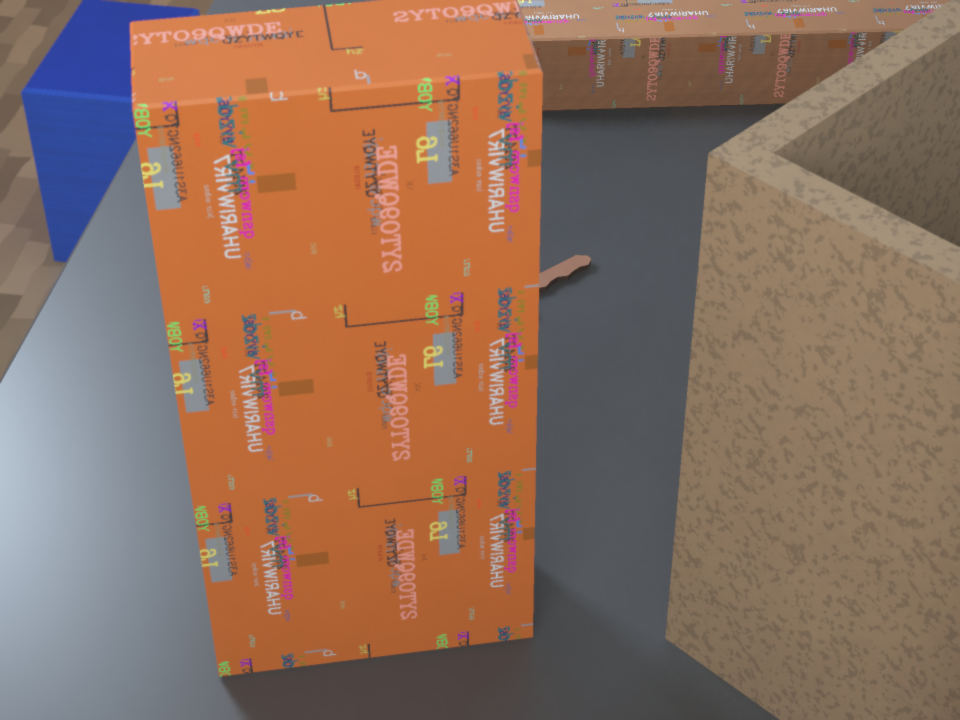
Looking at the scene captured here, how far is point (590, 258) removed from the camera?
0.673m

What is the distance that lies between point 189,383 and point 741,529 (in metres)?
0.149

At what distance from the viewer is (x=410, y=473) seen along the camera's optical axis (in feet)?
1.607

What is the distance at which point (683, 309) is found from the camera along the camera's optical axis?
0.655 m

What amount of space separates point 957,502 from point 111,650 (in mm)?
249

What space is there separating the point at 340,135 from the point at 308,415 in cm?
8.4

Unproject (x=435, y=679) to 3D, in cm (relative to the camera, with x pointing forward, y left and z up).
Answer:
(53.0, 1.3, -9.1)

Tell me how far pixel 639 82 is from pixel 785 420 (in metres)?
0.314

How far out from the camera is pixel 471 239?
17.43 inches

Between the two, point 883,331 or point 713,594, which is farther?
point 713,594

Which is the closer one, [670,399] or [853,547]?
[853,547]

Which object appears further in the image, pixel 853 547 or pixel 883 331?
pixel 853 547

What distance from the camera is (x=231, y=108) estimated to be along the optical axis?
40.9 centimetres

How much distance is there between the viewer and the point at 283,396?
1.528 ft

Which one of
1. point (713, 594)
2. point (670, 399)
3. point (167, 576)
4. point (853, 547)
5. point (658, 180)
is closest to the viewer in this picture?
point (853, 547)

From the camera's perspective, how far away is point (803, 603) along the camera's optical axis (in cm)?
48.5

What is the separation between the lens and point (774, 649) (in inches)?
19.85

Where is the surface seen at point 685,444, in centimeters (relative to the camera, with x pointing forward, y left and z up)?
(48.9, -5.4, -2.2)

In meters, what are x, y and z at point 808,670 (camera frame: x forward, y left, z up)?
(0.498, -0.088, -0.083)

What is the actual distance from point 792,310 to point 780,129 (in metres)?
0.043

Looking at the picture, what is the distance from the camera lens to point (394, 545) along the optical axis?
1.662 ft

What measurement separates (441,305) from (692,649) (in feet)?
0.469

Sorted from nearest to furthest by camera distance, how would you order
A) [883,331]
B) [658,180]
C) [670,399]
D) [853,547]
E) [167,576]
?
[883,331]
[853,547]
[167,576]
[670,399]
[658,180]
